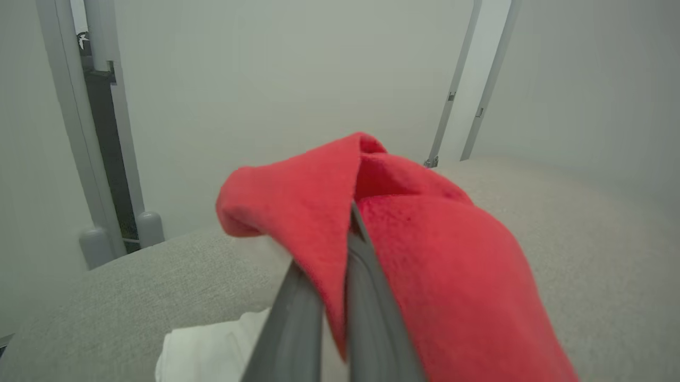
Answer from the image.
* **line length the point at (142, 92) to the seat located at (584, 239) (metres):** 0.68
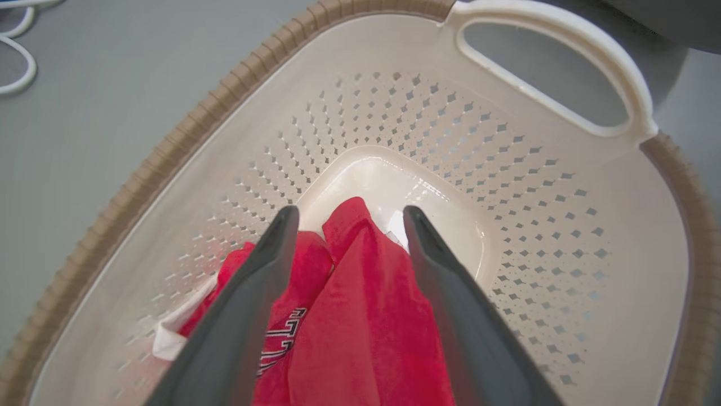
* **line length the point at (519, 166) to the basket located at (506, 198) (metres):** 0.04
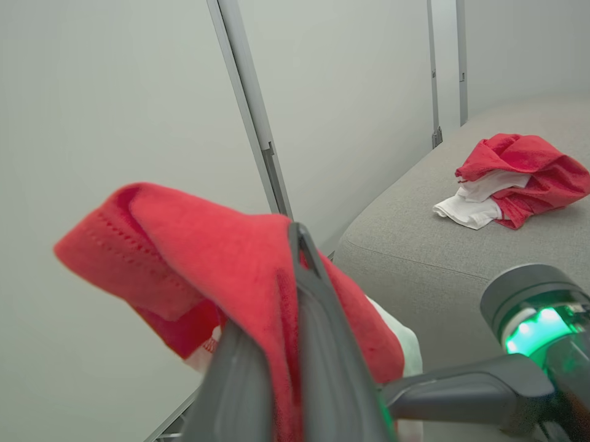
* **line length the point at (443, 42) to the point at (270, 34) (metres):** 1.04
